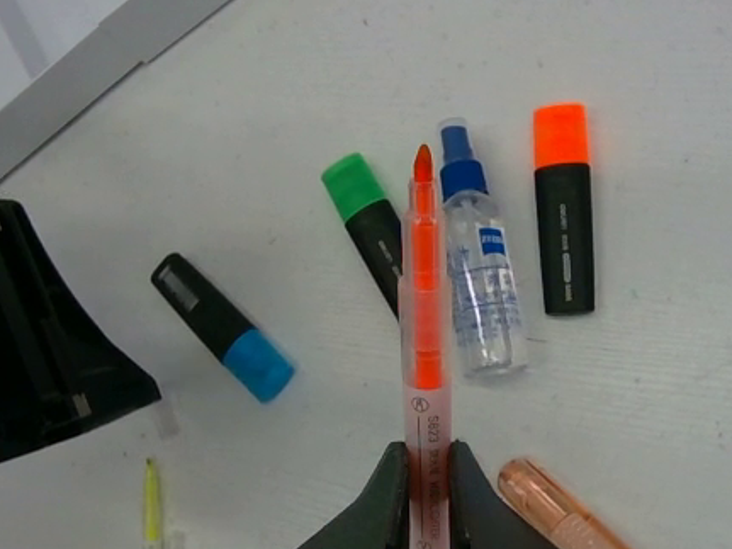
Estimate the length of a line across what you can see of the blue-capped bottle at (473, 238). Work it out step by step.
Real size ≈ 13.1 cm
Endpoints: (454, 120), (497, 375)
Apparent size = √((497 - 454)² + (375 - 120)²) = 259 px
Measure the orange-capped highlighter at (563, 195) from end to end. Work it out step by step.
Real size ≈ 10.5 cm
Endpoints: (558, 104), (570, 313)
Apparent size = √((570 - 558)² + (313 - 104)²) = 209 px
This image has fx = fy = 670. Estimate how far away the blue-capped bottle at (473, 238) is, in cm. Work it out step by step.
Distance from the camera = focal length · real size / apparent size = 670 · 13.1 / 259 = 33.9 cm
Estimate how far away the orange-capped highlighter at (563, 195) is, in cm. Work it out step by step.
Distance from the camera = focal length · real size / apparent size = 670 · 10.5 / 209 = 33.7 cm
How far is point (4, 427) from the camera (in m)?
0.26
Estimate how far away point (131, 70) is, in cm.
41.7
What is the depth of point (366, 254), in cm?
34.8
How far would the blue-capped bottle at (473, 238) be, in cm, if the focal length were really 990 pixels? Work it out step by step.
Distance from the camera = focal length · real size / apparent size = 990 · 13.1 / 259 = 50.1 cm
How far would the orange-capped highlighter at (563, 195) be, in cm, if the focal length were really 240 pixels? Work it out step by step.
Distance from the camera = focal length · real size / apparent size = 240 · 10.5 / 209 = 12.1 cm
